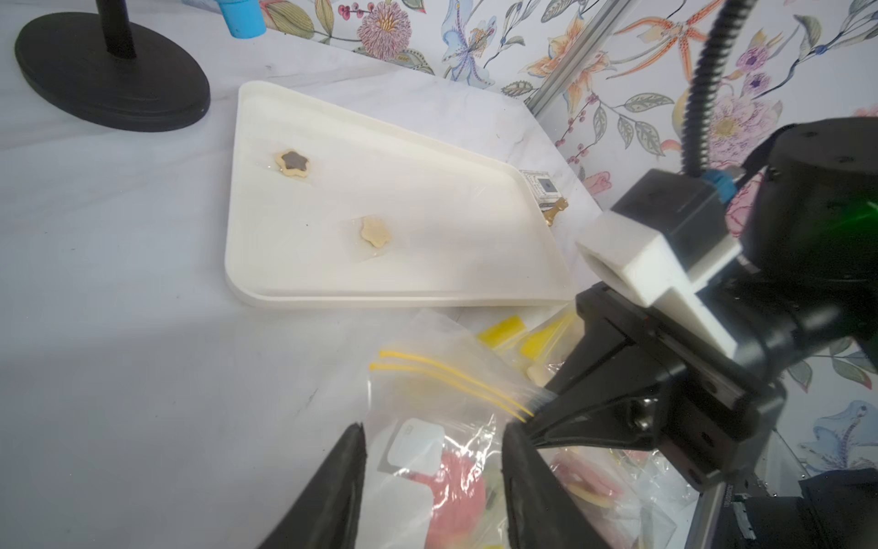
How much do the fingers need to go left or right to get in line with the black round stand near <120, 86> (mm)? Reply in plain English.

The lateral offset of the black round stand near <120, 86> from the gripper fingertips is 239 millimeters to the left.

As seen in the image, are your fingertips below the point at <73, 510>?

No.

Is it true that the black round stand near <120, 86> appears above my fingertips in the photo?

Yes.

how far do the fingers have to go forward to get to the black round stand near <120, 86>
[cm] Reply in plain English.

In the pointing direction, the distance still to close between the jaws and the black round stand near <120, 86> is 20 centimeters.

